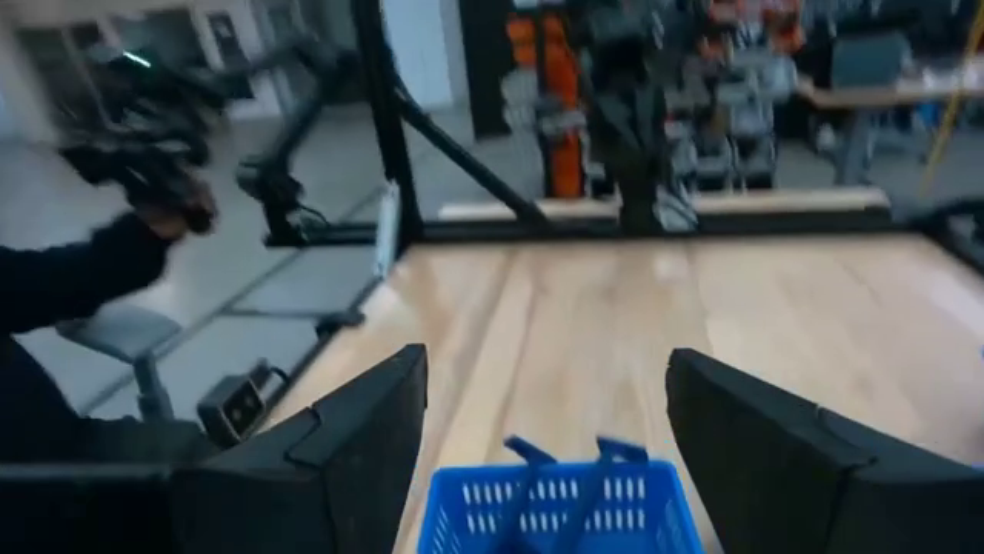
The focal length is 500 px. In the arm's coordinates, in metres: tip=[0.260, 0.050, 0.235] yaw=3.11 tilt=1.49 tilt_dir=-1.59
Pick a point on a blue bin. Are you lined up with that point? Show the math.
Blue bin: pixel (637, 522)
Spot straight below the gripper: below the picture
Error right in the picture ~ 0.053 m
Error up in the picture ~ 0.135 m
Picture right, in the arm's axes = (cos(yaw), sin(yaw)) = (cos(3.11), sin(3.11)) = (-1.000, 0.032)
Picture up, in the arm's axes = (-sin(yaw), cos(yaw)) = (-0.032, -1.000)
Move = error right * picture right + error up * picture up = 0.053 * (-1.000, 0.032) + 0.135 * (-0.032, -1.000) = (-0.057, -0.133) m
Target = tip + move = (0.260, 0.050) + (-0.057, -0.133) = (0.203, -0.083) m
Distance to move = sqrt((-0.057)**2 + (-0.133)**2) = 0.145 m
Lined up (within 0.02 m)? 0.145 >= 0.02, so no
